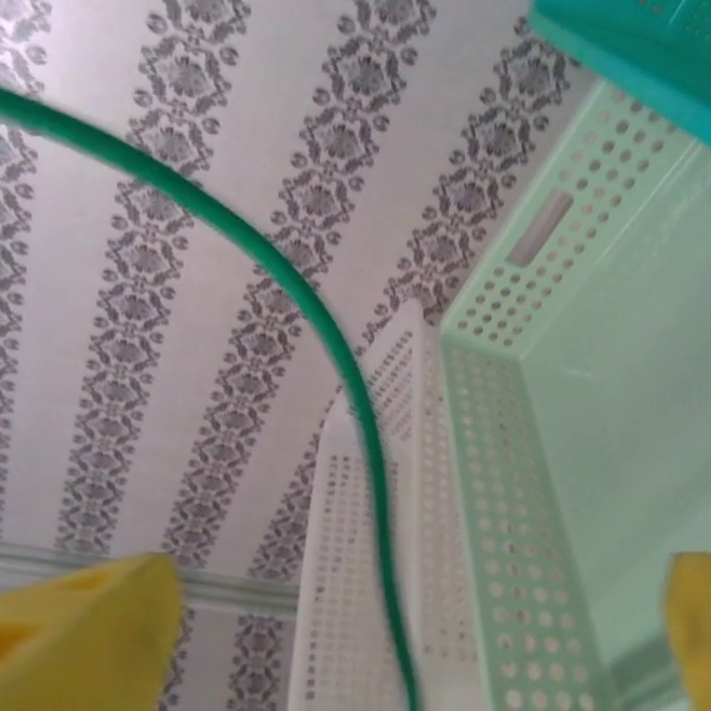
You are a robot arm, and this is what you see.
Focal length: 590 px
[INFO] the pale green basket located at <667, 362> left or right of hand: right
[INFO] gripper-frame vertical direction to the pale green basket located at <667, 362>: down
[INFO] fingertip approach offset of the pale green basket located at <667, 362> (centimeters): 25
